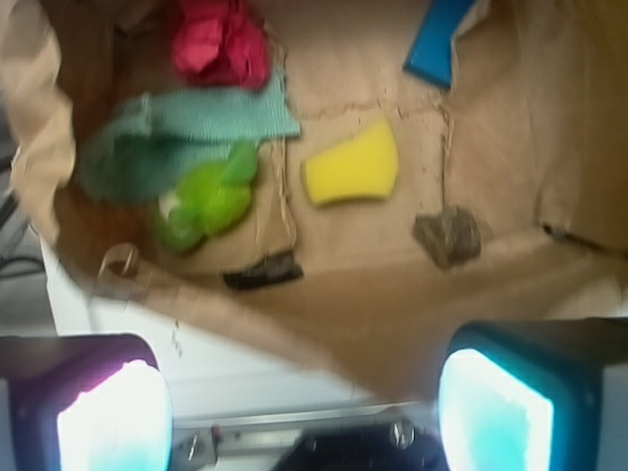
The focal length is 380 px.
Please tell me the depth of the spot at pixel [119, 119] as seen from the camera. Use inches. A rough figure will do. 7 in
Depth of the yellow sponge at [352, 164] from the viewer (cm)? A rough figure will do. 22 cm
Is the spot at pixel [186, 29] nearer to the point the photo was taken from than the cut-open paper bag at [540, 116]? yes
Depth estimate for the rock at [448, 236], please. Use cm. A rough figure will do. 22 cm
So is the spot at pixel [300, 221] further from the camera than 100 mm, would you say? yes
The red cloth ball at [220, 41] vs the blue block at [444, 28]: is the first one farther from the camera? no
